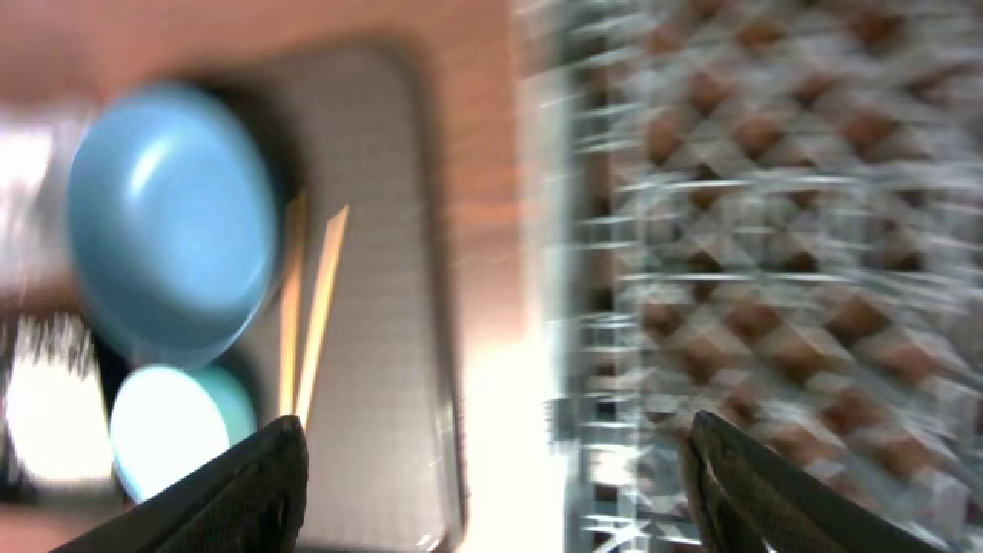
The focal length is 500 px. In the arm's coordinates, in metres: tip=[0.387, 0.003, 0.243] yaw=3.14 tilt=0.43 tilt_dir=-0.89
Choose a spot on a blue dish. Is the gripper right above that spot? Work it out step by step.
Blue dish: at (172, 198)
Going straight down, the gripper lands at: (590, 292)
Error right in the image: about -0.347 m
Error up in the image: about 0.063 m
Image right, in the arm's axes = (cos(yaw), sin(yaw)) = (cos(3.14), sin(3.14)) = (-1.000, 0.002)
Image up, in the arm's axes = (-sin(yaw), cos(yaw)) = (-0.002, -1.000)
Move = error right * image right + error up * image up = -0.347 * (-1.000, 0.002) + 0.063 * (-0.002, -1.000) = (0.347, -0.064) m
New position = tip + move = (0.387, 0.003) + (0.347, -0.064) = (0.734, -0.061) m
Length of the move = sqrt(0.347^2 + (-0.064)^2) = 0.353 m
Lined up (within 0.02 m)? 0.353 >= 0.02, so no
